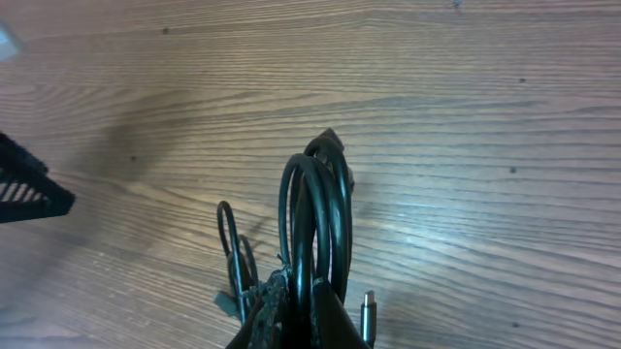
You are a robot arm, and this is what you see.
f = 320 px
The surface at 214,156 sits 33.6 centimetres from the camera.
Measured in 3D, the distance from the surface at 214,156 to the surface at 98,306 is 19.6 centimetres.
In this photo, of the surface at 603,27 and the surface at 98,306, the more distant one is the surface at 98,306.
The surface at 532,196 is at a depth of 24.0 centimetres.
